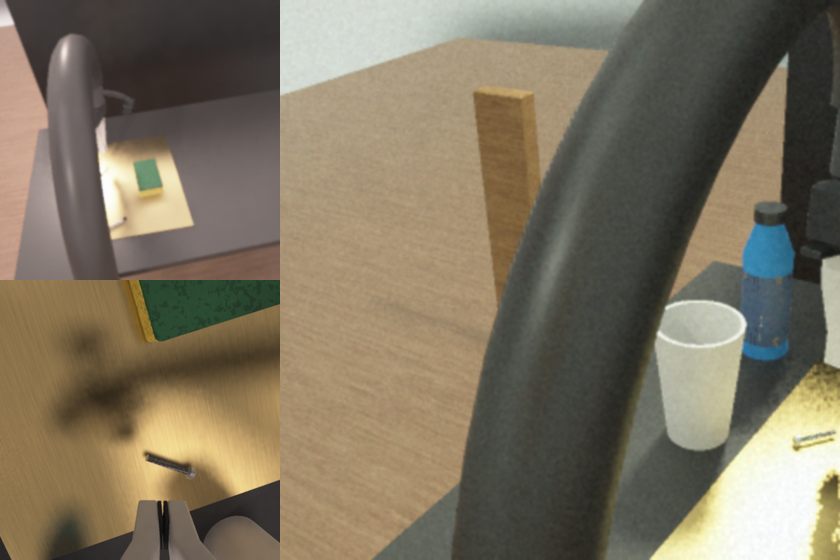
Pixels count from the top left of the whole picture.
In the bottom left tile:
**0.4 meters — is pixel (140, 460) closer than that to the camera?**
yes

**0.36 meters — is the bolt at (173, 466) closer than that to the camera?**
yes

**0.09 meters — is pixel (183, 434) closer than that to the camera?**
no

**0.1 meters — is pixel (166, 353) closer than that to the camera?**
no

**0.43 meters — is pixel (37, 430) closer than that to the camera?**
yes

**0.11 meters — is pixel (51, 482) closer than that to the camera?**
no

